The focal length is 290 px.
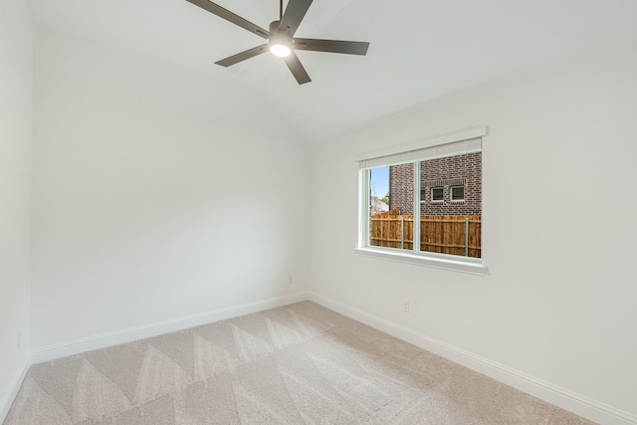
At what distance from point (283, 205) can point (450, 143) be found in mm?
2311

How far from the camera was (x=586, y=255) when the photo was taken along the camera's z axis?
6.14 feet

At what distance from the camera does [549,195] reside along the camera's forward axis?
202cm

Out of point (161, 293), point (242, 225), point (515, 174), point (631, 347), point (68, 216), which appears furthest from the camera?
point (242, 225)

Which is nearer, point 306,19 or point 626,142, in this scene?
point 626,142

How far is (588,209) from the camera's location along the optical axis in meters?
1.86

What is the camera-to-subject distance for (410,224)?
10.5 feet

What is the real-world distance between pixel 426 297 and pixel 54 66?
4.06m

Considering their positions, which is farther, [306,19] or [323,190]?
[323,190]

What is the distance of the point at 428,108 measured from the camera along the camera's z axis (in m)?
2.76

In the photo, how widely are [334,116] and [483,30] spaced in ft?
5.92

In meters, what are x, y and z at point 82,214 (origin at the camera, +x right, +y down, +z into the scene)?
(-2.23, 0.02, 2.70)

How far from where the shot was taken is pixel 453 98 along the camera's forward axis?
8.41ft

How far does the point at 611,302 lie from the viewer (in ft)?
5.85

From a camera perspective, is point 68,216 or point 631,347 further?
point 68,216

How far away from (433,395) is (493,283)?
991 millimetres

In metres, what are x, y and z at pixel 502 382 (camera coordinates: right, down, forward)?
(1.43, 1.33, 2.23)

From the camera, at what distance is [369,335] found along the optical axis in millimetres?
3068

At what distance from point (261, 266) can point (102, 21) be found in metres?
2.96

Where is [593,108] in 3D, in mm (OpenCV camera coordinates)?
(1778, -669, 1844)

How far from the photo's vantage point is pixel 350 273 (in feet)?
12.0

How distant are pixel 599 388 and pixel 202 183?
12.5ft

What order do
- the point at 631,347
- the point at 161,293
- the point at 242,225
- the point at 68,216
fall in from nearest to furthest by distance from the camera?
the point at 631,347 → the point at 68,216 → the point at 161,293 → the point at 242,225
